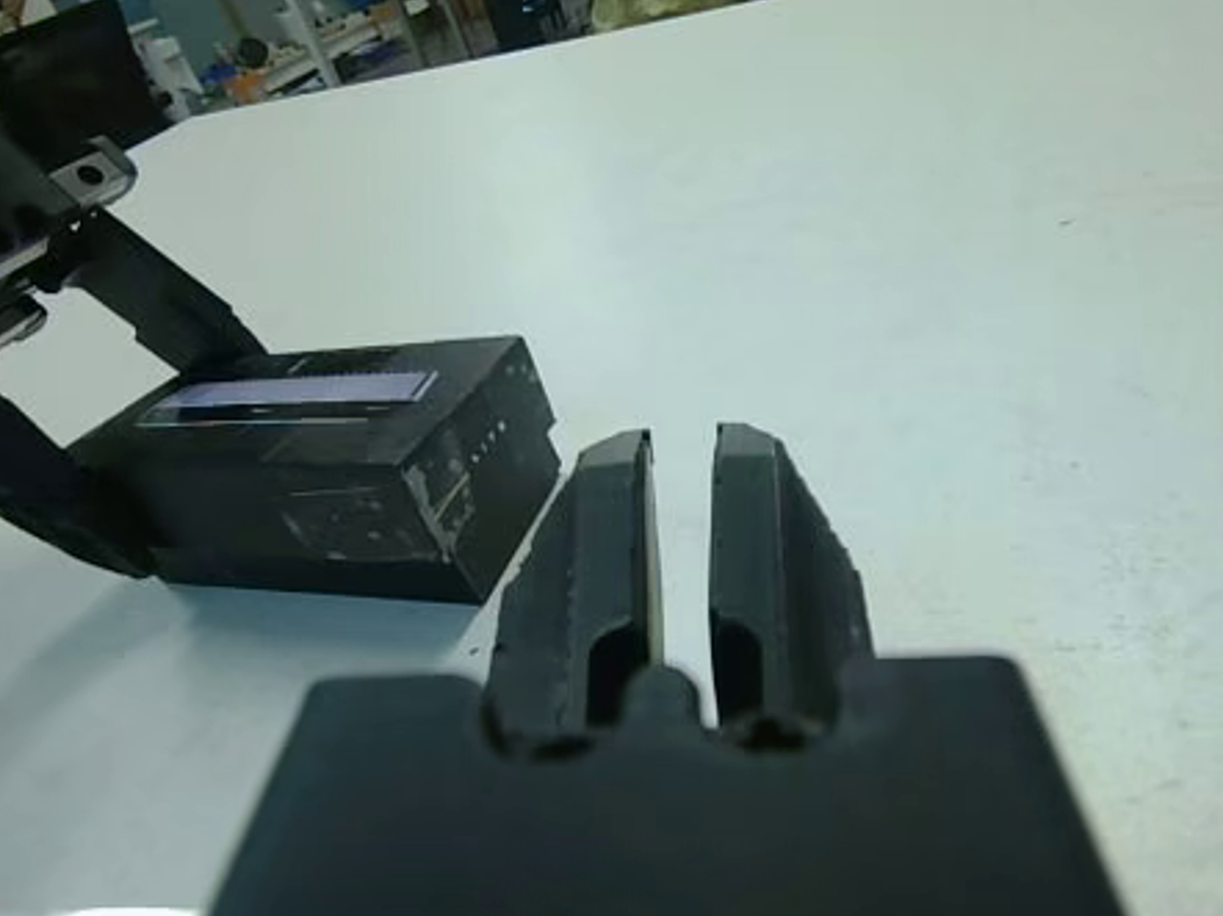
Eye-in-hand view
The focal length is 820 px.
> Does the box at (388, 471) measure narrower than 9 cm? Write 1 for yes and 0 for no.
1
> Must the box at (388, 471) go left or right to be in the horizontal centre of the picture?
Right.
